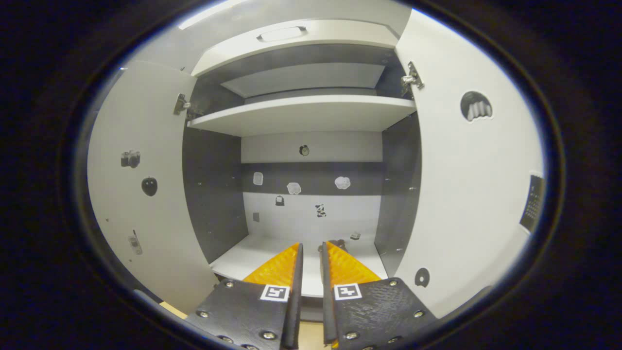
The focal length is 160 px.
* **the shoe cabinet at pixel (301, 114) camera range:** 29.7 centimeters.
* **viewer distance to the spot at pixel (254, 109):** 24.6 centimeters.
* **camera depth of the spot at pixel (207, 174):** 36.5 centimeters.
